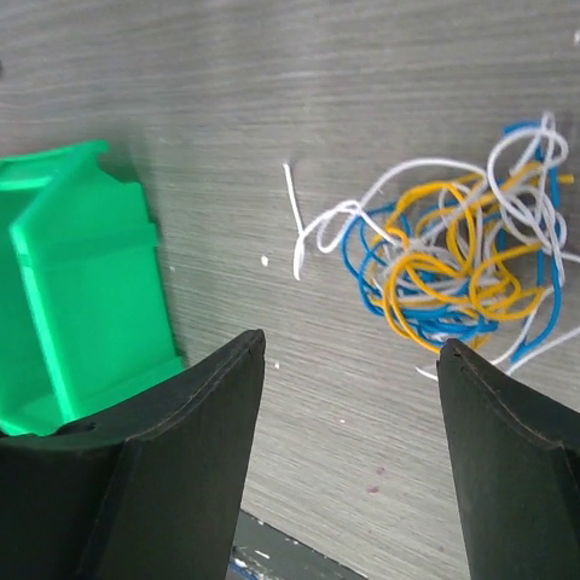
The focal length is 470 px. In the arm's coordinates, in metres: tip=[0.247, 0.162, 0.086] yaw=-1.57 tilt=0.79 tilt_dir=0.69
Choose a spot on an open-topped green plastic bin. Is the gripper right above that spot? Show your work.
Open-topped green plastic bin: at (70, 326)
Going straight down, the gripper lands at: (383, 326)
Gap right in the picture ≈ -0.180 m
Gap up in the picture ≈ -0.033 m
Picture right, in the arm's axes = (cos(yaw), sin(yaw)) = (cos(-1.57), sin(-1.57)) = (0.001, -1.000)
Picture up, in the arm's axes = (-sin(yaw), cos(yaw)) = (1.000, 0.001)
Move = gap right × picture right + gap up × picture up = -0.180 × (0.001, -1.000) + (-0.033) × (1.000, 0.001) = (-0.033, 0.180) m
Target = tip + move = (0.247, 0.162) + (-0.033, 0.180) = (0.214, 0.342) m
Length of the move = √((-0.033)² + 0.180²) = 0.183 m
Lined up (within 0.02 m)? 0.183 ≥ 0.02, so no
